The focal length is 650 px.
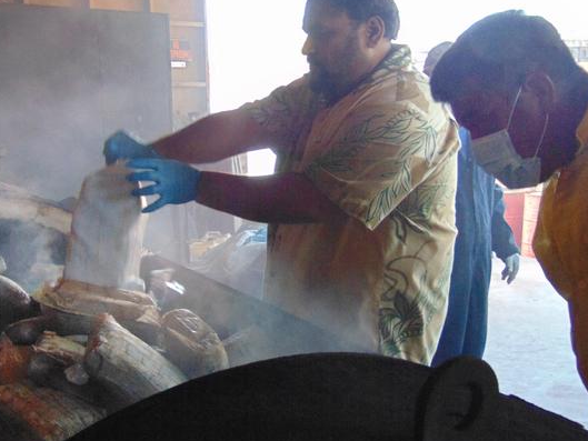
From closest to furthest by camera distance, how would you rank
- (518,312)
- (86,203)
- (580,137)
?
(580,137)
(86,203)
(518,312)

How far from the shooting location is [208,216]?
294 inches

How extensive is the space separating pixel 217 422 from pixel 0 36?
4.53 m

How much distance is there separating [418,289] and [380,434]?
1178 mm

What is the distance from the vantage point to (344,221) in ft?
5.83

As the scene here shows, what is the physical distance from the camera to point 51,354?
50.1 inches

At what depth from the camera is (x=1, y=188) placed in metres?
2.54

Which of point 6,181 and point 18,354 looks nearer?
point 18,354

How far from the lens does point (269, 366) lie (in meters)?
0.71

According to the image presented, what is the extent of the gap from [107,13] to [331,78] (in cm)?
335

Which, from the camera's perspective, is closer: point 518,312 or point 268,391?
point 268,391

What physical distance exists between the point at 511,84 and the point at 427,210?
0.47 metres

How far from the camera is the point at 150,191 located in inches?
62.3

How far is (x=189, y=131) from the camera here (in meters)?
2.16

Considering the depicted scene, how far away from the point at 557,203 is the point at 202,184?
85cm

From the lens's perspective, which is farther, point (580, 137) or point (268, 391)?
point (580, 137)

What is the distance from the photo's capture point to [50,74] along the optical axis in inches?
179

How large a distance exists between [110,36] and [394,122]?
11.9ft

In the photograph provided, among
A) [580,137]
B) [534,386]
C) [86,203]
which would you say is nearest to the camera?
[580,137]

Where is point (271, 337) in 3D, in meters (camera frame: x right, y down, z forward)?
(-0.05, 0.27, 1.47)

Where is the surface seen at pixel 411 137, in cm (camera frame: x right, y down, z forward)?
(30, -21, 163)

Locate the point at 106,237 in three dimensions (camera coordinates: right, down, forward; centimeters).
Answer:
(-46, 4, 157)

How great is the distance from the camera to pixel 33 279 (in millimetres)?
2287
